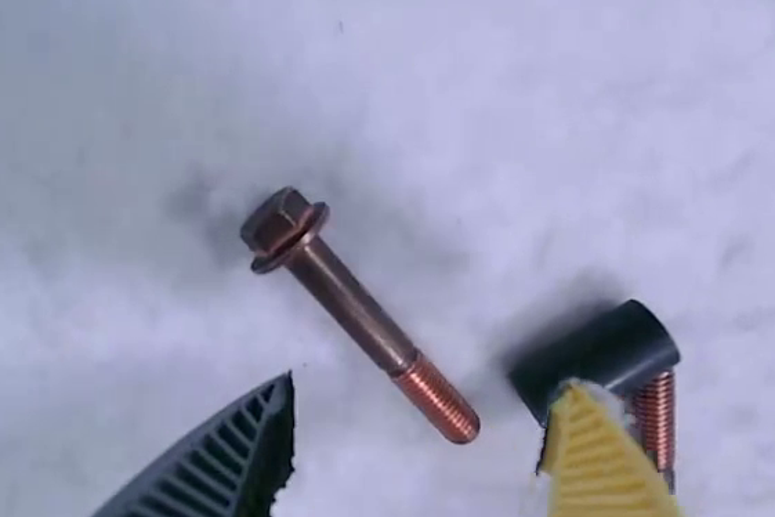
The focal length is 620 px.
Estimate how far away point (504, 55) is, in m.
0.122
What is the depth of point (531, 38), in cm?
12.0
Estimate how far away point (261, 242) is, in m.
0.128
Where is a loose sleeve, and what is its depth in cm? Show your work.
Location: (598, 353)
Edge pixels: (521, 399), (663, 325)
Span in the image = sqrt((663 - 521)**2 + (399 - 325)**2) = 160 px
Real span ~ 3.3 cm
Distance = focal length * real span / span in the image = 620 * 3.3 / 160 = 12.8 cm
